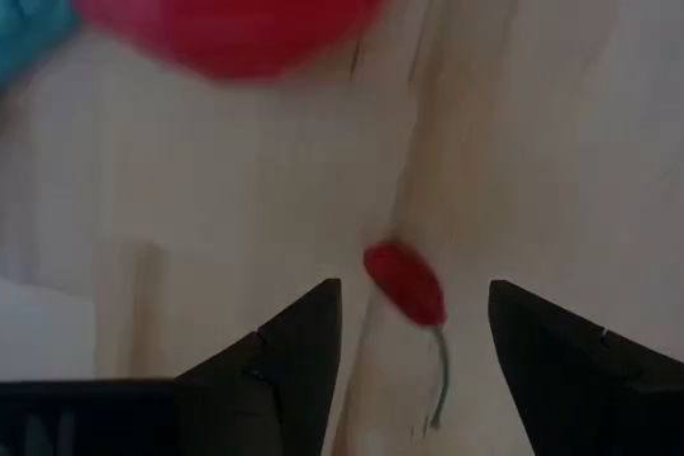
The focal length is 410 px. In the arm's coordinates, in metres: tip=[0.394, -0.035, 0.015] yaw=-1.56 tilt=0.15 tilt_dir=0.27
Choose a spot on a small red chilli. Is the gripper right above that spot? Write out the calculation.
Small red chilli: pixel (407, 281)
Spot straight below the gripper: (414, 280)
Gap right in the image ~ -0.002 m
Gap up in the image ~ 0.000 m
Image right, in the arm's axes = (cos(yaw), sin(yaw)) = (cos(-1.56), sin(-1.56)) = (0.011, -1.000)
Image up, in the arm's axes = (-sin(yaw), cos(yaw)) = (1.000, 0.011)
Move = gap right * image right + gap up * image up = -0.002 * (0.011, -1.000) + 0.000 * (1.000, 0.011) = (0.000, 0.002) m
Target = tip + move = (0.394, -0.035) + (0.000, 0.002) = (0.394, -0.033) m
Length of the move = sqrt(0.000**2 + 0.002**2) = 0.002 m
Lined up (within 0.02 m)? 0.002 < 0.02, so yes
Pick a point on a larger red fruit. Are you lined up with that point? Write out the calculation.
Larger red fruit: pixel (226, 31)
Spot straight below the gripper: (414, 280)
Gap right in the image ~ -0.040 m
Gap up in the image ~ 0.064 m
Image right, in the arm's axes = (cos(yaw), sin(yaw)) = (cos(-1.56), sin(-1.56)) = (0.011, -1.000)
Image up, in the arm's axes = (-sin(yaw), cos(yaw)) = (1.000, 0.011)
Move = gap right * image right + gap up * image up = -0.040 * (0.011, -1.000) + 0.064 * (1.000, 0.011) = (0.064, 0.041) m
Target = tip + move = (0.394, -0.035) + (0.064, 0.041) = (0.458, 0.006) m
Length of the move = sqrt(0.064**2 + 0.041**2) = 0.076 m
Lined up (within 0.02 m)? 0.076 >= 0.02, so no
